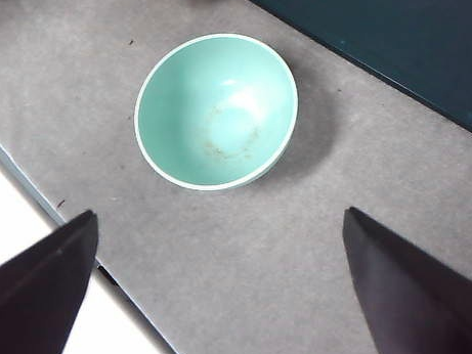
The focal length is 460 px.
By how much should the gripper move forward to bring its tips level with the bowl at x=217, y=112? 25.3 cm.
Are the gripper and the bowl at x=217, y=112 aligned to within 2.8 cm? No.
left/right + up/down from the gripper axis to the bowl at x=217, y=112 0.2 cm to the left; 6.6 cm down.
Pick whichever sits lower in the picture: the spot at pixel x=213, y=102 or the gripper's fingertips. The gripper's fingertips.
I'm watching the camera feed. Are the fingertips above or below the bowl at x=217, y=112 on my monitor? Below.
